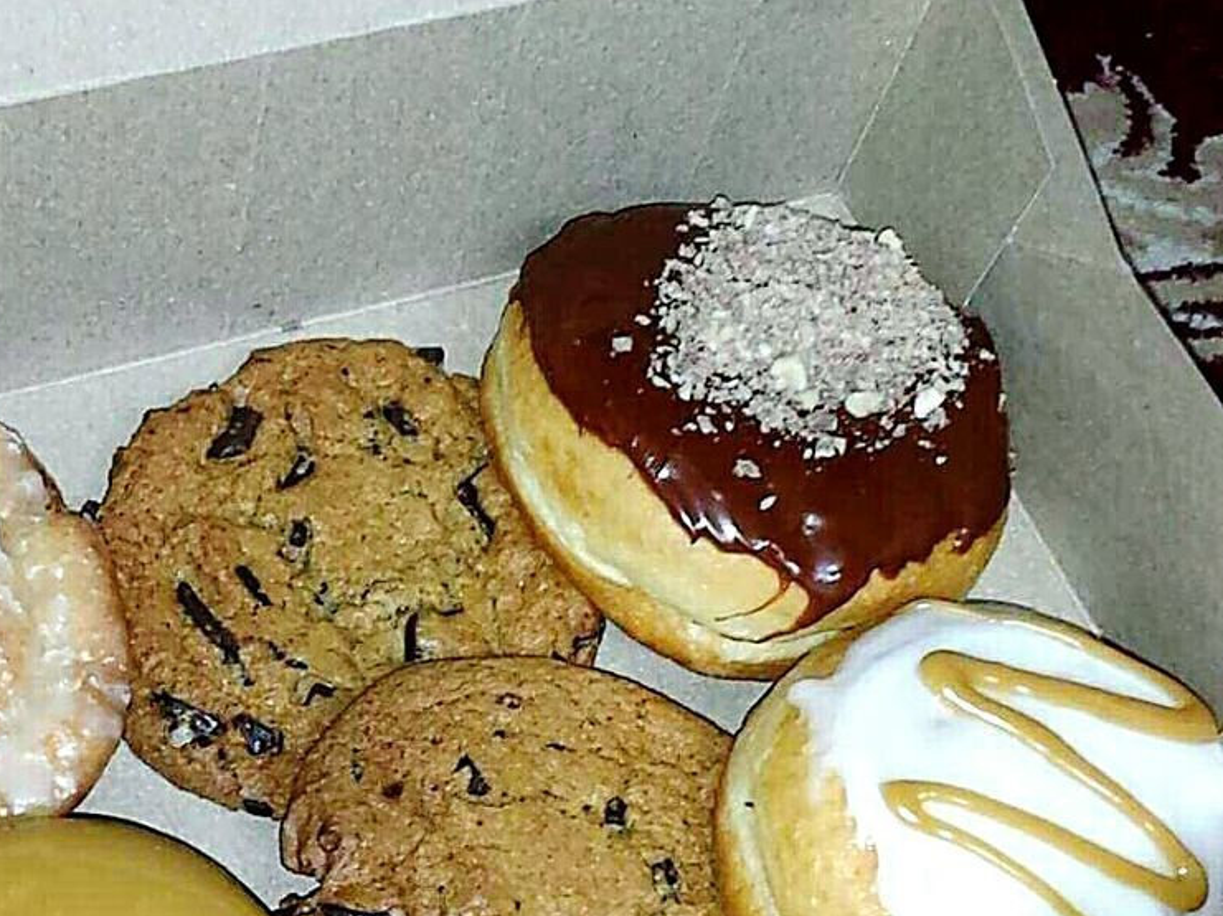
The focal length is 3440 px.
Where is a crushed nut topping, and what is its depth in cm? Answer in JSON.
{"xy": [806, 330], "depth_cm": 57.4}
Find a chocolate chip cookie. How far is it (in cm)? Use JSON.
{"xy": [524, 913], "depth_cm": 54.0}
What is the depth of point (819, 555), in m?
0.56
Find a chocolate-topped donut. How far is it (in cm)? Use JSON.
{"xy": [746, 424], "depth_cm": 56.3}
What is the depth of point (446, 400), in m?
0.61
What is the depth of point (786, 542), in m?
0.56
